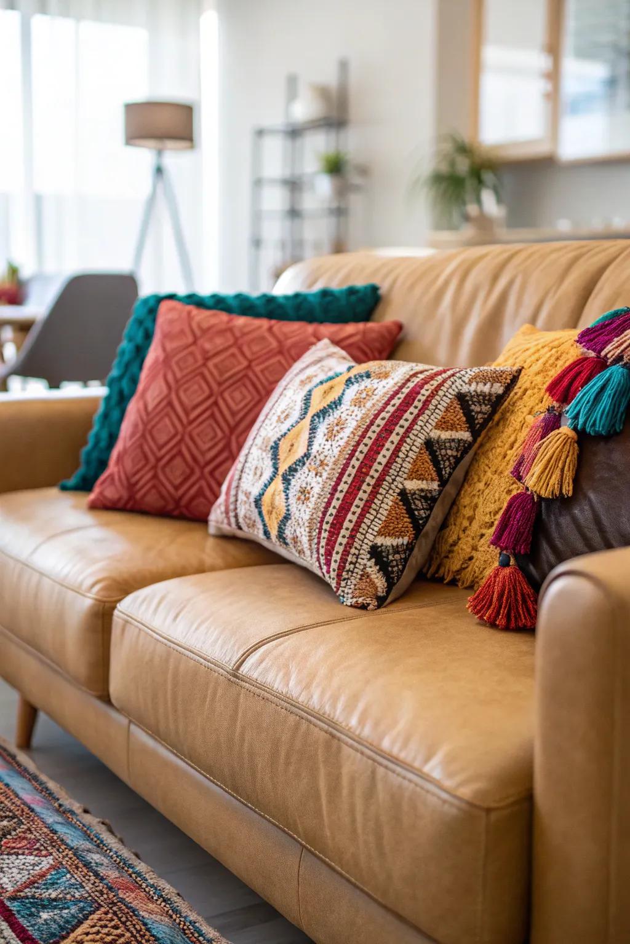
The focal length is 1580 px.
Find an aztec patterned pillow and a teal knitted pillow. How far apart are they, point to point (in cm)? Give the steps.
Aztec patterned pillow: pixel (357, 466), depth ≈ 203.1 cm
Teal knitted pillow: pixel (232, 305), depth ≈ 263.2 cm
Offset in the image plane ≈ 33.2 cm
Depth offset = 263.2 − 203.1 = 60.1 cm
Total distance = √(offset in the image plane² + depth offset²) = √(33.2² + 60.1²) = 68.7 cm
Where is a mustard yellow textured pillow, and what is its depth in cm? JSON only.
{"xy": [499, 459], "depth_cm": 205.6}
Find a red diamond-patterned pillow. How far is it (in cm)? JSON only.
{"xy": [210, 402], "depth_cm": 246.2}
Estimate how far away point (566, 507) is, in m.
1.878
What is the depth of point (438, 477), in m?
2.031
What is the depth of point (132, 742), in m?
2.159
